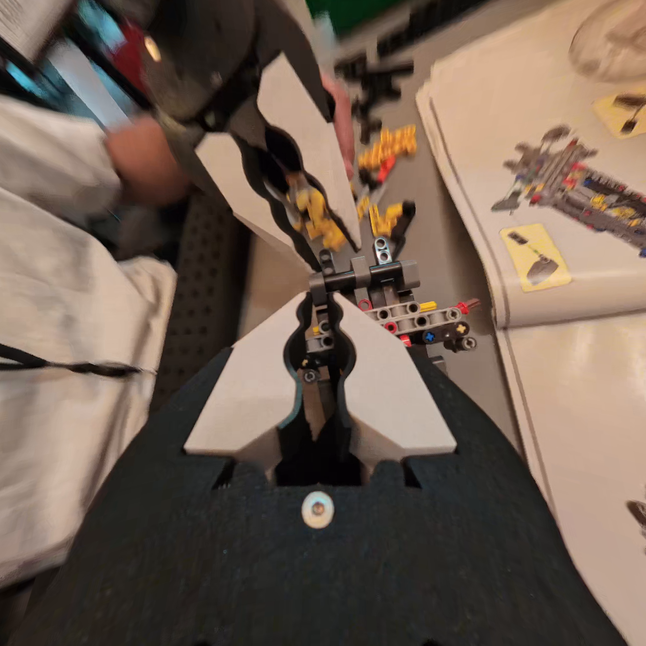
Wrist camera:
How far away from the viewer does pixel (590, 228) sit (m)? approx. 0.159 meters
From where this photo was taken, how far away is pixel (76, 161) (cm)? approx. 30.0 centimeters
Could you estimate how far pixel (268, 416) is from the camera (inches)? approx. 2.8 inches
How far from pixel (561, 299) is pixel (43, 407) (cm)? approx. 41.5 centimeters
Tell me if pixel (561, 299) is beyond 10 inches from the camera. no
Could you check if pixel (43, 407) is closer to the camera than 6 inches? no
